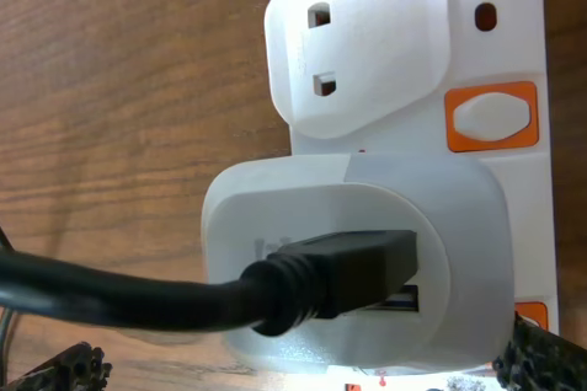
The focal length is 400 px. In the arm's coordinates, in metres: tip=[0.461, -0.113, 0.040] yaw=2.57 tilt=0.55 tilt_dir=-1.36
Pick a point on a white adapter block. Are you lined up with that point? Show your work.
White adapter block: pixel (292, 198)
Where the gripper would land: (283, 365)
Gap right in the image ≈ 0.006 m
Gap up in the image ≈ 0.040 m
Image right, in the arm's axes = (cos(yaw), sin(yaw)) = (cos(2.57), sin(2.57)) = (-0.841, 0.541)
Image up, in the arm's axes = (-sin(yaw), cos(yaw)) = (-0.541, -0.841)
Move = gap right × image right + gap up × image up = 0.006 × (-0.841, 0.541) + 0.040 × (-0.541, -0.841) = (-0.027, -0.030) m
New position = tip + move = (0.461, -0.113) + (-0.027, -0.030) = (0.434, -0.143) m
Length of the move = √((-0.027)² + (-0.030)²) = 0.040 m
Lined up (within 0.02 m)? 0.040 ≥ 0.02, so no
